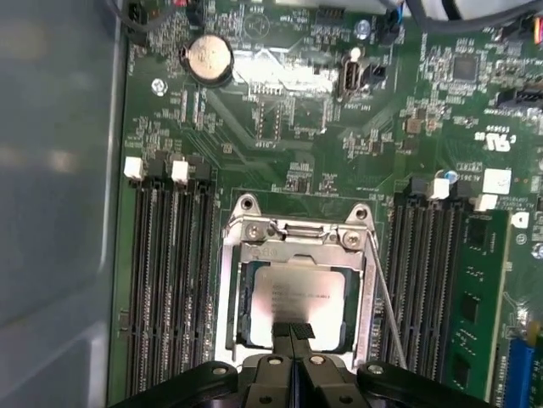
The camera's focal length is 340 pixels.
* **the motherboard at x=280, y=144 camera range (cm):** 17
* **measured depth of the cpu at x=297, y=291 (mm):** 161
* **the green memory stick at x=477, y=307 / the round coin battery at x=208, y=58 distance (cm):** 17
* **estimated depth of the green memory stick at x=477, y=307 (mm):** 147
